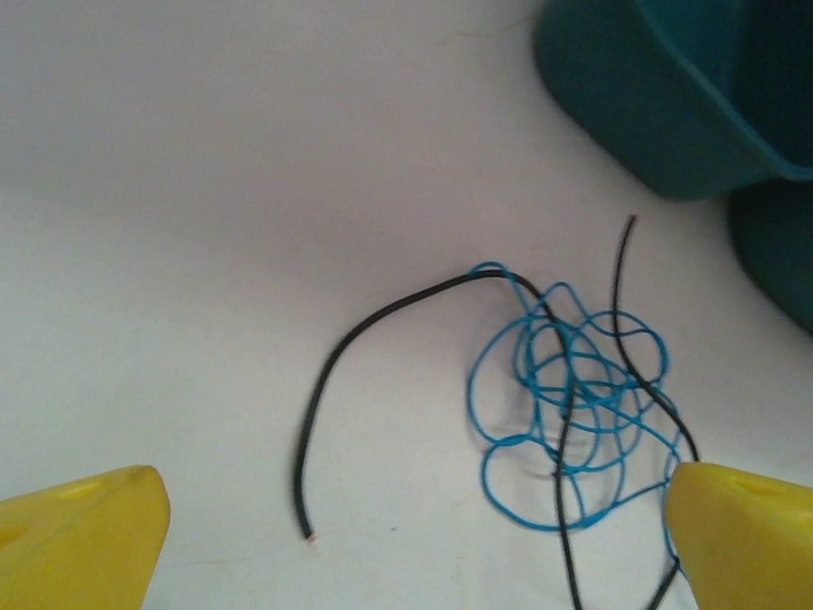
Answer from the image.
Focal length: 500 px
How much further along its pointing direction must the tool tip go to reach the level of the teal bin at pixel [681, 85]? Tell me briefly. 15.6 cm more.
What lateral offset separates the teal bin at pixel [681, 85] from the gripper's fingertips? Tell me briefly. Something like 11.1 cm right.
